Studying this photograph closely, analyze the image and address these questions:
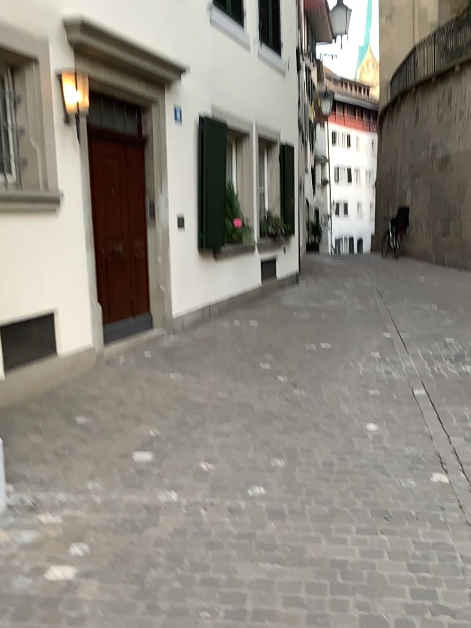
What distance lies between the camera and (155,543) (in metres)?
3.27

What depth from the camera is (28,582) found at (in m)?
2.93

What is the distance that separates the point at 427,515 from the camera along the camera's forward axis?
3549 mm

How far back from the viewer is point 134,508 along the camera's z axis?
365 centimetres

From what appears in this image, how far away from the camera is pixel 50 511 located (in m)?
3.61

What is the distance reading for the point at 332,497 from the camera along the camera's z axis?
3784 mm

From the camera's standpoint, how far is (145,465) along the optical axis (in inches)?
167
